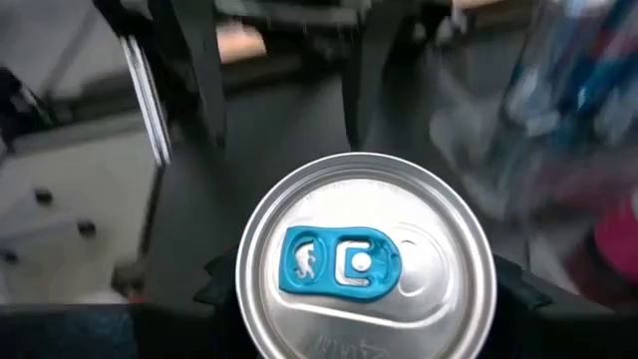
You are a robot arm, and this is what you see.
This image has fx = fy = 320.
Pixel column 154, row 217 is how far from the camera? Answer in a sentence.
The range from the camera to pixel column 154, row 217 is 0.371 m.
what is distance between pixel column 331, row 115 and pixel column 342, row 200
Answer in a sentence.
A straight line from pixel column 331, row 115 to pixel column 342, row 200 would be 0.367 m long.
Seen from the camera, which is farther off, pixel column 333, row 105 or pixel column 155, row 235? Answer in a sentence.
Comparing pixel column 333, row 105 with pixel column 155, row 235, the object at greater depth is pixel column 333, row 105.
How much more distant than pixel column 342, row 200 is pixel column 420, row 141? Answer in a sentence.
Pixel column 420, row 141 is more remote from the camera than pixel column 342, row 200 by 0.307 m.
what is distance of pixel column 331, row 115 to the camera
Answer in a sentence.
Seen from the camera, pixel column 331, row 115 lies at a depth of 0.425 m.
